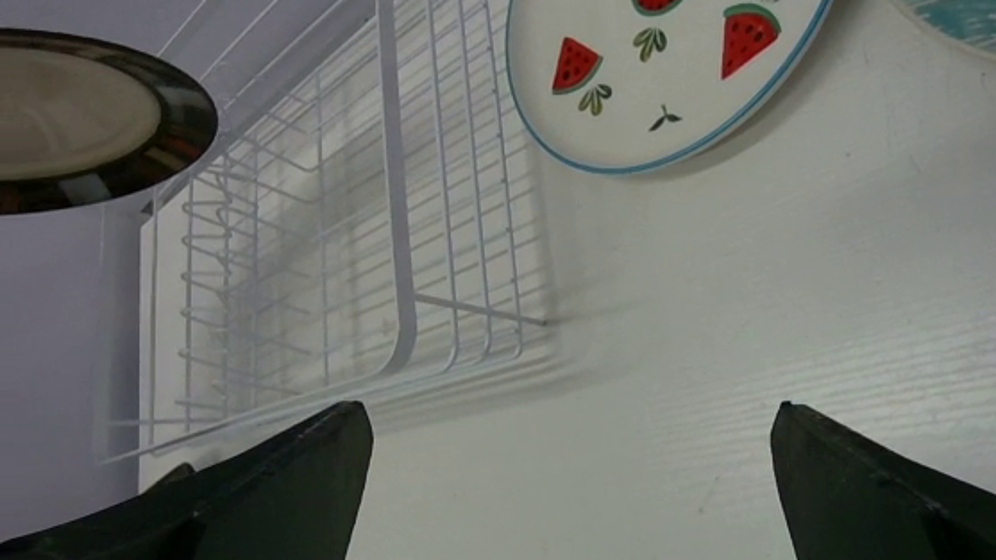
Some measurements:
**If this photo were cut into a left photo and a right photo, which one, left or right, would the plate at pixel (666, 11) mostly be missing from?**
left

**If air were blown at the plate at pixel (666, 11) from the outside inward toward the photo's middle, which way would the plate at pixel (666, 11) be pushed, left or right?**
left

